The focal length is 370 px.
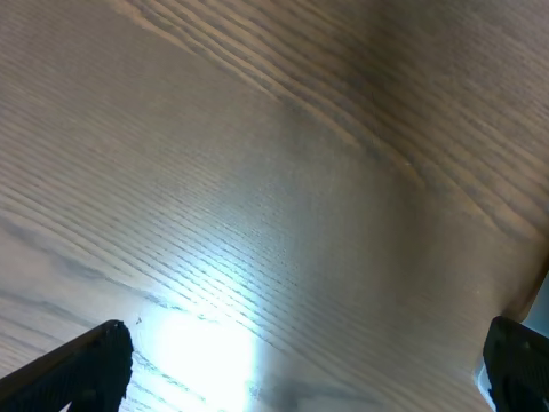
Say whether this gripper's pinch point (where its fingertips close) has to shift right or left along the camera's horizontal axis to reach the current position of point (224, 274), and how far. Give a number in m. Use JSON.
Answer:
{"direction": "left", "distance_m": 0.046}

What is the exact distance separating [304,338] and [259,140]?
17.1 centimetres

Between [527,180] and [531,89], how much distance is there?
0.075 meters

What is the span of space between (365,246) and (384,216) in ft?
0.097

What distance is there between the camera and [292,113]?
29.8 centimetres

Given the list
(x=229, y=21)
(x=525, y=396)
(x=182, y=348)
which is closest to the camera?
(x=525, y=396)

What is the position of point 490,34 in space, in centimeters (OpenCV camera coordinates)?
(17.6, -14.0, 29.0)

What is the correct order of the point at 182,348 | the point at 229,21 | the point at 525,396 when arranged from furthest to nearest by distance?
the point at 182,348
the point at 229,21
the point at 525,396

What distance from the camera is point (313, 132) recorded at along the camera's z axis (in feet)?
0.983

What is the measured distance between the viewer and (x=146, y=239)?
1.014ft

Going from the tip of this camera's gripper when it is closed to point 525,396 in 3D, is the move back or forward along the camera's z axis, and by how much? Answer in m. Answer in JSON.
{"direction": "back", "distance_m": 0.023}

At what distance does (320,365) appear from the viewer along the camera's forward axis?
31.8 centimetres

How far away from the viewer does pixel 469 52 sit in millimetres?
292

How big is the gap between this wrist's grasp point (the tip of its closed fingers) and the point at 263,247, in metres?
0.214

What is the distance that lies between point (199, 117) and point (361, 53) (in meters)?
0.140

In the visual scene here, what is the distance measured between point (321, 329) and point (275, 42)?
0.238m

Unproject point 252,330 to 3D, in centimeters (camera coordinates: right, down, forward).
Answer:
(-1.8, 10.5, 31.5)

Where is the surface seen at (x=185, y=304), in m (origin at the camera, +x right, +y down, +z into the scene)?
(-0.073, 0.082, 0.314)

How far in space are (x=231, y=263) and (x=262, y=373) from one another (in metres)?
0.100

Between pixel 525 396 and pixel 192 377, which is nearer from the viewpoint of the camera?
pixel 525 396

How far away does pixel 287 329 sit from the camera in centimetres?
31.5

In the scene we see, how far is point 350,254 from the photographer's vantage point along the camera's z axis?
0.308 metres

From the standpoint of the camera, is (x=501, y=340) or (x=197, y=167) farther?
(x=197, y=167)

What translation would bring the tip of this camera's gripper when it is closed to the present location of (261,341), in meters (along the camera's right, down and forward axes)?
(-0.016, 0.081, 0.221)

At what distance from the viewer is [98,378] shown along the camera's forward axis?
88 mm

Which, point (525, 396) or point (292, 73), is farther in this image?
point (292, 73)

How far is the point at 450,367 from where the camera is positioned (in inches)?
12.48
